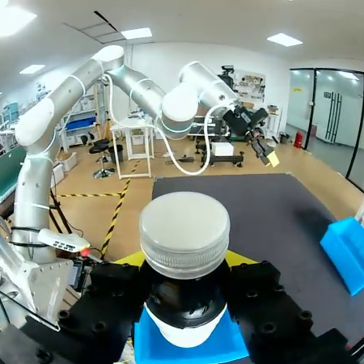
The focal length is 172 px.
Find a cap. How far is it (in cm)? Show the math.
Pixel: (184, 229)
Endpoints: (141, 235), (229, 235)
Apparent span = 229 − 141 = 88 px
True span ≈ 4.0 cm
Distance = focal length × true span ÷ apparent span = 172 × 4.0 ÷ 88 = 7.8 cm
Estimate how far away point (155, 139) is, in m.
3.69
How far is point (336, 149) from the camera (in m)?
2.74
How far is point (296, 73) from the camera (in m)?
3.28
